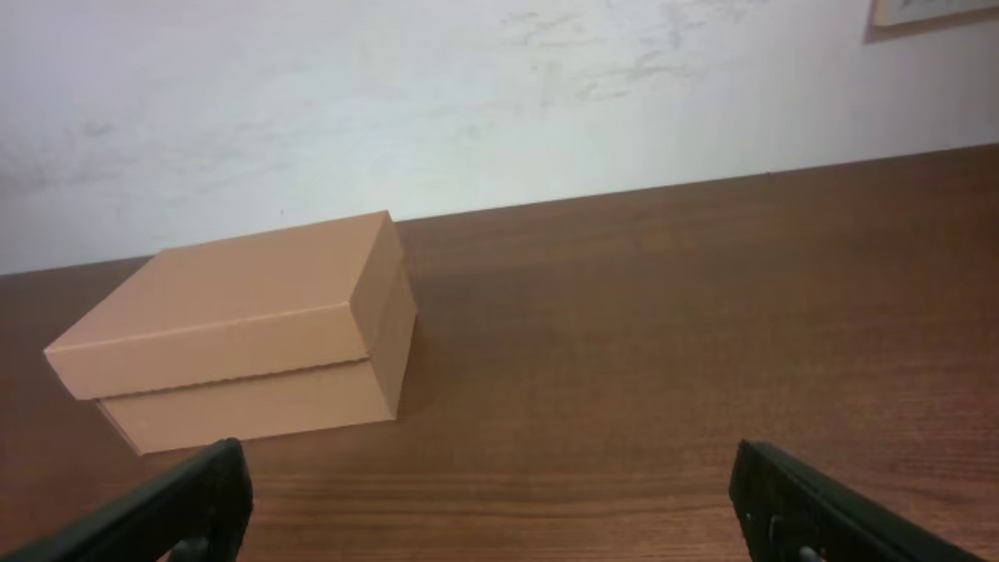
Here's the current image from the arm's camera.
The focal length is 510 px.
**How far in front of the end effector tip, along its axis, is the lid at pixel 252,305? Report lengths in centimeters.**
20.1 centimeters.

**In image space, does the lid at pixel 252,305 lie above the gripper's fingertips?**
Yes.

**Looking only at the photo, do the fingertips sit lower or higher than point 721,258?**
Lower.

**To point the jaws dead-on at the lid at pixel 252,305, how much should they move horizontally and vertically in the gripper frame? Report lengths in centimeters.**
15.0 centimeters to the left, 7.1 centimeters down.

